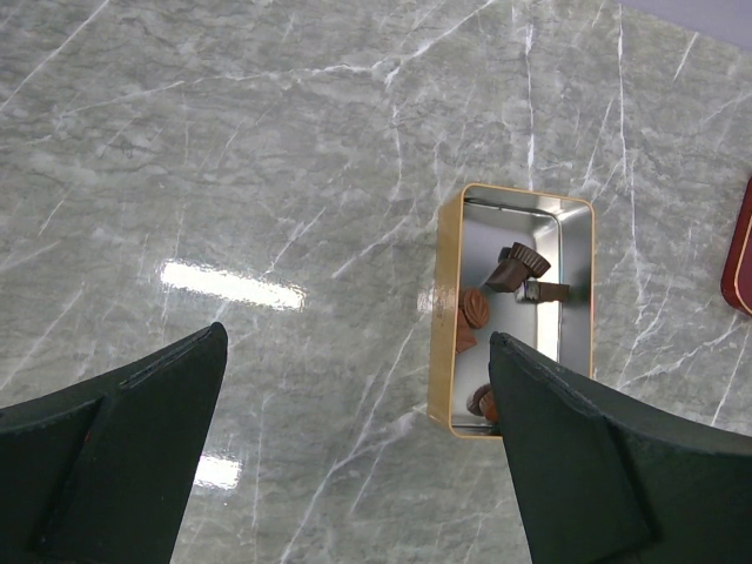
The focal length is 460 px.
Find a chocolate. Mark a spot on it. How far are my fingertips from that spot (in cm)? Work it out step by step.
Where the fingertips would meet: at (355, 339), depth ≈ 14.9 cm
Chocolate: at (474, 304), depth ≈ 37.6 cm
Forward = object depth − fingertip depth = 37.6 − 14.9 = 22.7 cm
Right of the fingertips ≈ 8.7 cm
Down from the fingertips ≈ -0.1 cm
Straight-line distance = √(forward² + right² + down²) = √(22.7² + 8.7² + (-0.1)²) = 24.3 cm
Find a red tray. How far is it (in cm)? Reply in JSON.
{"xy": [737, 273], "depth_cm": 43.0}
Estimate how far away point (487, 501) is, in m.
0.38
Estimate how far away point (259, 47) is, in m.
0.38
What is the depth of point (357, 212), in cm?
38.2
